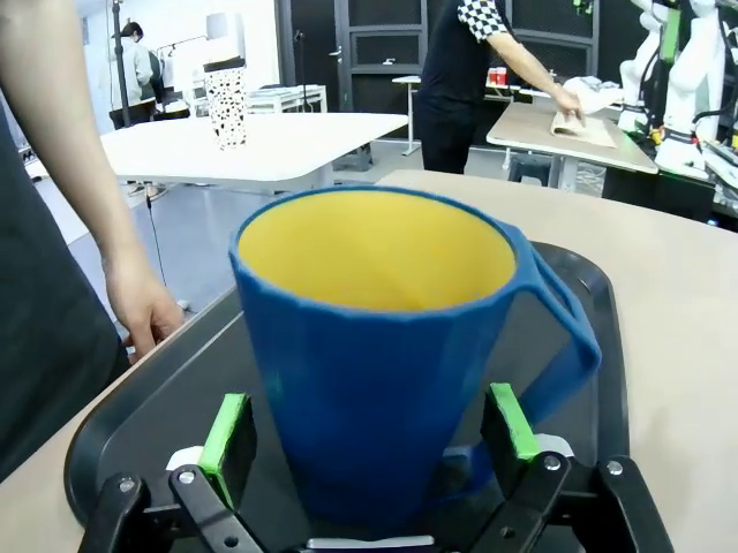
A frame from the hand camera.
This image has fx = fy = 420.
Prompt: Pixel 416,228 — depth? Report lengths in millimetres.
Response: 141 millimetres

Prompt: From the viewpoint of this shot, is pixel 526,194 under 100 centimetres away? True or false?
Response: true

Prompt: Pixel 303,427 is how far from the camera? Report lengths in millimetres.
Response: 111 millimetres

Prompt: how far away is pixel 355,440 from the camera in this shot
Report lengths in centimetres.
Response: 10.6 centimetres

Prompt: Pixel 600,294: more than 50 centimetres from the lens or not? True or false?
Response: false

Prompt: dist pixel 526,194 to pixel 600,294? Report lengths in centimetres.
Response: 24.8 centimetres

